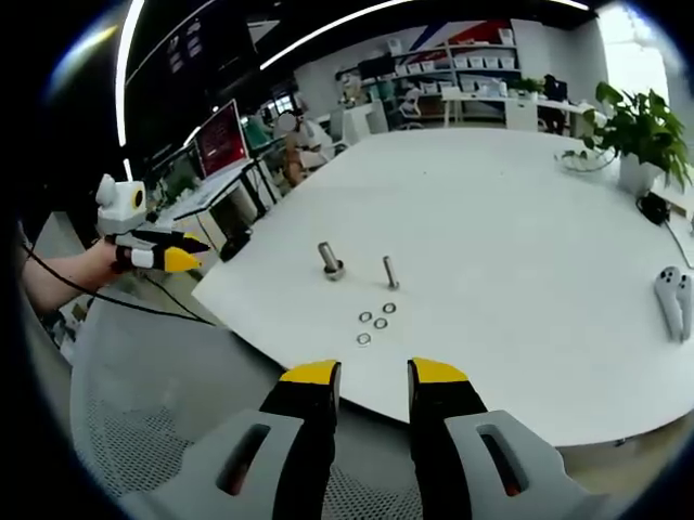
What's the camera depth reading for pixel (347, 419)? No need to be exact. The depth is 22 centimetres.
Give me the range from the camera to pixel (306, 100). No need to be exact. Estimated at 428 centimetres.
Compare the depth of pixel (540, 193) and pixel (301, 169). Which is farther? Pixel (301, 169) is deeper.
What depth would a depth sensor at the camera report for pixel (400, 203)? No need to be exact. I'd say 52 centimetres.
